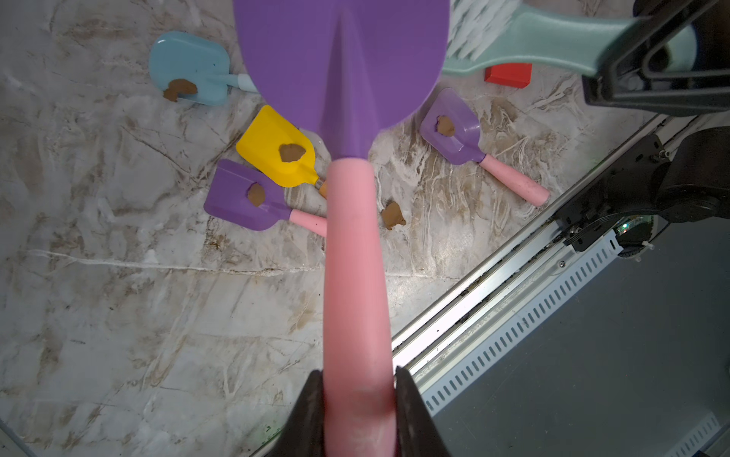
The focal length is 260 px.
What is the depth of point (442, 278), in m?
0.373
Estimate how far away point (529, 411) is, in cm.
40.3
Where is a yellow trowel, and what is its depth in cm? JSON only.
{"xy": [272, 145], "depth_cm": 32.3}
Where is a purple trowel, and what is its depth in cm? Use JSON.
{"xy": [229, 205], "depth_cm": 31.7}
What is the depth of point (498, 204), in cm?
37.7
